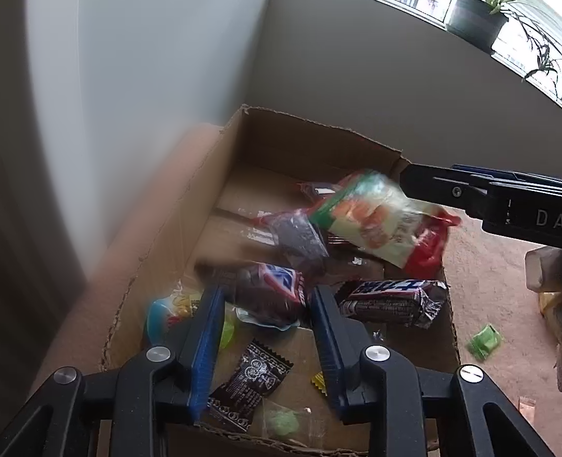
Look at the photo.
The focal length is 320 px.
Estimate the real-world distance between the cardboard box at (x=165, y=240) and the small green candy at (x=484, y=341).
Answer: approximately 26.5 cm
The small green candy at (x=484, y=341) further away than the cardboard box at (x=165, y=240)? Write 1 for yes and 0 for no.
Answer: 1
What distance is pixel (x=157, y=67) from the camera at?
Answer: approximately 21.5 cm
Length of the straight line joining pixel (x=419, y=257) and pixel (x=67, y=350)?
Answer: approximately 22.3 cm
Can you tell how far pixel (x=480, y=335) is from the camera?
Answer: approximately 22.9 cm
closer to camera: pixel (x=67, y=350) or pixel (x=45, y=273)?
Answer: pixel (x=67, y=350)
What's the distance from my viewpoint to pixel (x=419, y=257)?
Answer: approximately 17.8 cm
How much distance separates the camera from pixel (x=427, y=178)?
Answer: approximately 14.4 cm
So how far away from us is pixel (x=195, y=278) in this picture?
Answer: approximately 20.9 cm
